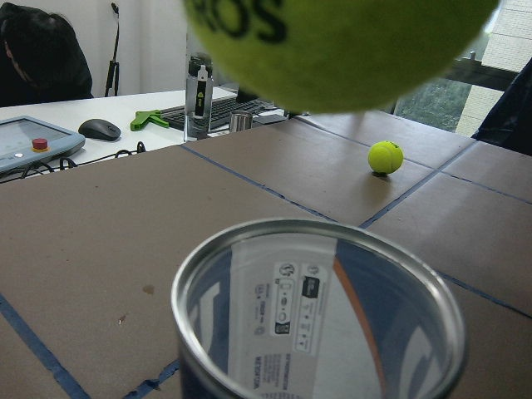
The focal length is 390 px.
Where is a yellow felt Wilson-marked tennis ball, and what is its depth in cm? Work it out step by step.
Location: (385, 155)
Edge pixels: (368, 157), (402, 157)
Size in the image = 402 - 368 = 34 px
Real size ≈ 6.4 cm
Depth = focal length · real size / size in the image = 390 · 6.4 / 34 = 73.4 cm
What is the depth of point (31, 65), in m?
1.221
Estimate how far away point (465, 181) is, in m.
0.818
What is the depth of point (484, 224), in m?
0.643
